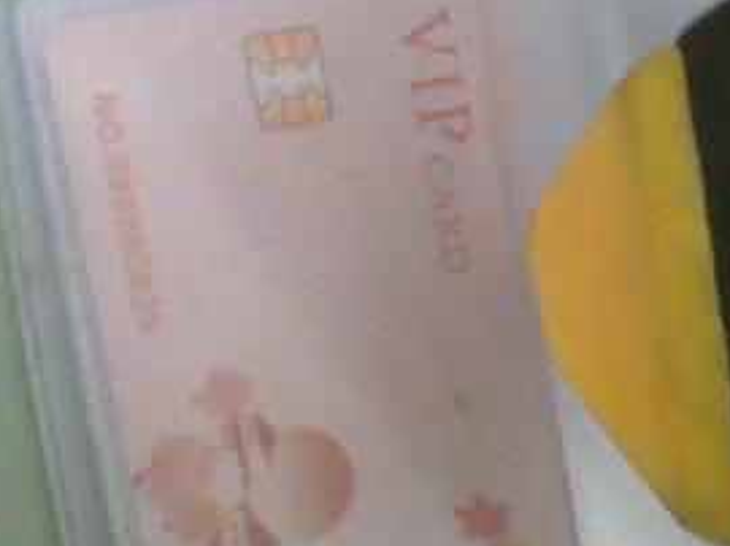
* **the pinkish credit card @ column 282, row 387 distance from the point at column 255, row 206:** 2cm.
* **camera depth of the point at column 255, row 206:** 12cm.
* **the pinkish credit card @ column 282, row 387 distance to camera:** 12cm.
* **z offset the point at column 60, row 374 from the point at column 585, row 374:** 3cm.
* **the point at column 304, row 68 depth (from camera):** 12cm.
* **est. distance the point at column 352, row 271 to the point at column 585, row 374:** 4cm.
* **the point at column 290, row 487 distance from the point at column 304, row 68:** 5cm.
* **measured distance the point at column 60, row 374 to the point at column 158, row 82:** 3cm.
